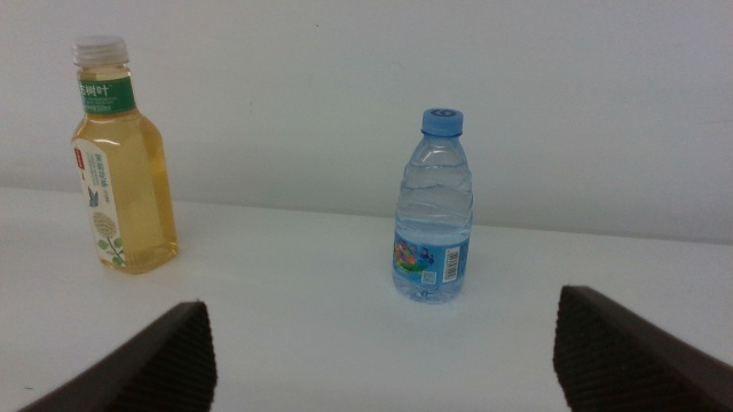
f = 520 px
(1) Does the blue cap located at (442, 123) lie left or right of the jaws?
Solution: right
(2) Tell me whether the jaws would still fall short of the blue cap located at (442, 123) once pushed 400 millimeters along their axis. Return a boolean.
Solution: false
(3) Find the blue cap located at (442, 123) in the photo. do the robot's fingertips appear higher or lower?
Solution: lower
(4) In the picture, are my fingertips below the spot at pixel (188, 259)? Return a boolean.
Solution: true
